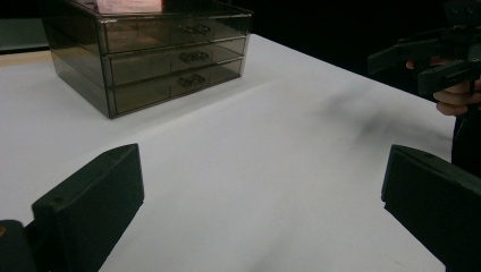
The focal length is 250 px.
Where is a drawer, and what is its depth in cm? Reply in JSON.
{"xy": [144, 93], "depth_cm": 28.7}
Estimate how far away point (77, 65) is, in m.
0.268
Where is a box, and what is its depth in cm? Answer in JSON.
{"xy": [144, 51], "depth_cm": 26.1}
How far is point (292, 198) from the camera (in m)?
0.231
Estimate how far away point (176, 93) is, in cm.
32.6
